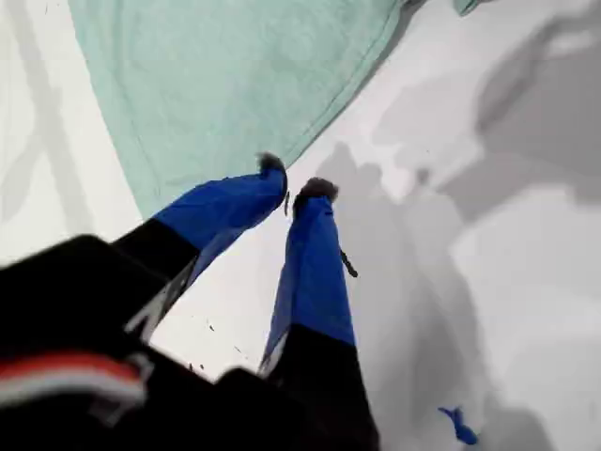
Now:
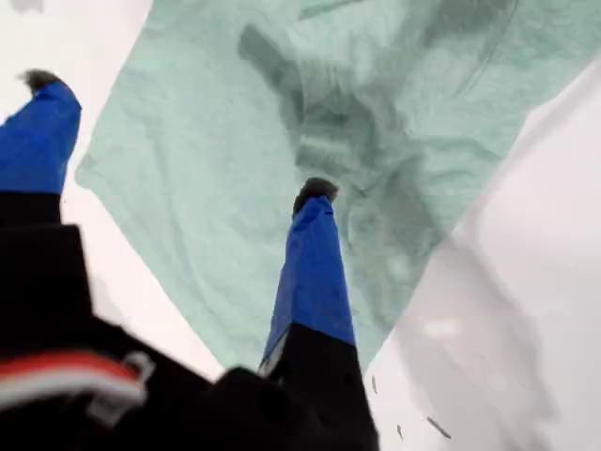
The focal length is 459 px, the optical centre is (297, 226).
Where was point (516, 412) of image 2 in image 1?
[468, 342]
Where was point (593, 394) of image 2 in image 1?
[593, 332]
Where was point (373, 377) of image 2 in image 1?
hidden
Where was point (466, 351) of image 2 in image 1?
[421, 234]
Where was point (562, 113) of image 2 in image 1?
out of view
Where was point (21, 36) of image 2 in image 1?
out of view
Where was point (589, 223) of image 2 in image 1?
out of view
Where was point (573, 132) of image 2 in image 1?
out of view
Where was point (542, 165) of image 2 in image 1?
out of view
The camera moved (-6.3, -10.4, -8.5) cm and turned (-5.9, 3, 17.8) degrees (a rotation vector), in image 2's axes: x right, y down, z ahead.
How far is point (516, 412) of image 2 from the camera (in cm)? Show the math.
In image 1: (468, 342)
Lens distortion: small
Without the rotation = (468, 342) rotated by (5.9, -3, -17.8) degrees = (458, 240)
Parallax in y = 240 - 412 = -172 px
Pixels from centre = 240 - 226 = 14 px
Depth = (focal length × move down - pixels from centre × move ahead) / parallax = (459 × (-10.4) - 14 × (-8.5)) / (-172) = (-4773.6 - (-119)) / (-172) = -4654.6 / (-172) = 27.1 cm
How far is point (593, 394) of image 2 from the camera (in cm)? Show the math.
In image 1: (593, 332)
Lens distortion: small
Without the rotation = (593, 332) rotated by (5.9, -3, -17.8) degrees = (568, 194)
Parallax in y = 194 - 394 = -200 px
Pixels from centre = 194 - 226 = -32 px
Depth = (focal length × move down - pixels from centre × move ahead) / parallax = (459 × (-10.4) - (-32) × (-8.5)) / (-200) = (-4773.6 - 272) / (-200) = -5045.6 / (-200) = 25.2 cm
